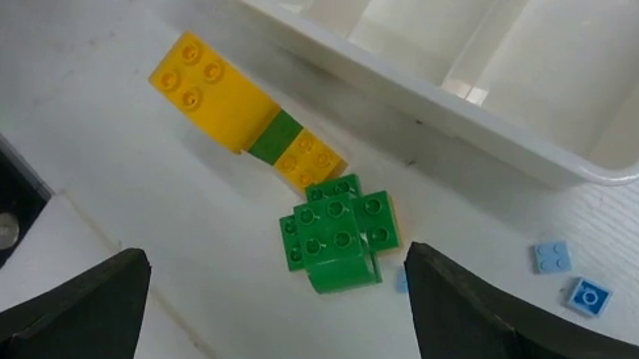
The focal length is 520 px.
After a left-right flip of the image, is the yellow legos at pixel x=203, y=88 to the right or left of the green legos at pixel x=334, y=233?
Right.

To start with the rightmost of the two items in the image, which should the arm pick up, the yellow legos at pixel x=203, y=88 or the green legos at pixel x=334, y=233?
The green legos.

